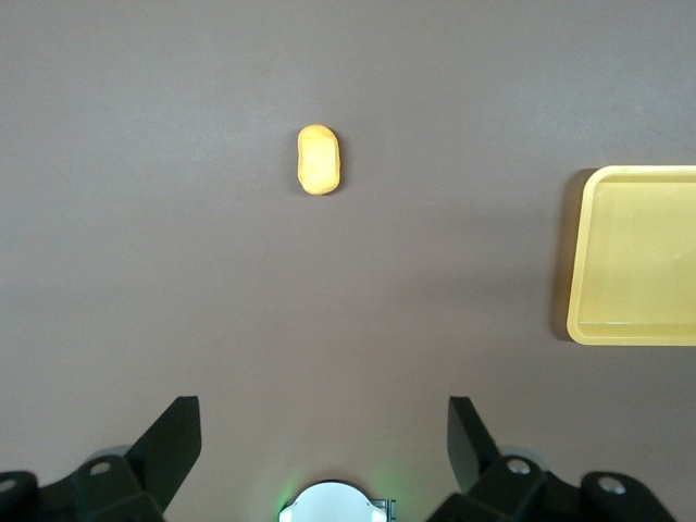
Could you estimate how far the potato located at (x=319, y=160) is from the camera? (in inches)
It's 21.5 in away.

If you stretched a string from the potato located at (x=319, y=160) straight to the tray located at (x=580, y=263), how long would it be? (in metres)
0.393 m

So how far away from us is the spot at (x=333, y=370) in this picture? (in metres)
Somewhere near 0.667 m.

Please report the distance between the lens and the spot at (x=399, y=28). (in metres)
Estimated at 0.555 m.

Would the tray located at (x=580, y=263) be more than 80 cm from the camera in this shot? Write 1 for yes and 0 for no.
0

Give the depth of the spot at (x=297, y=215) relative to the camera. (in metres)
Estimated at 0.616 m.

